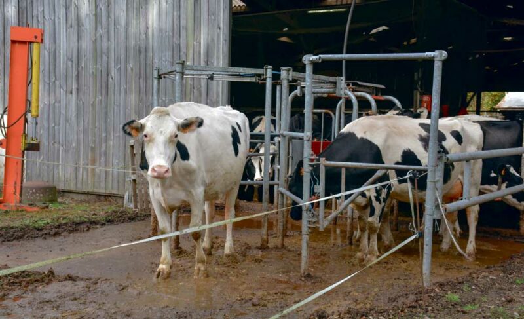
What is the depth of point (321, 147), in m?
10.406
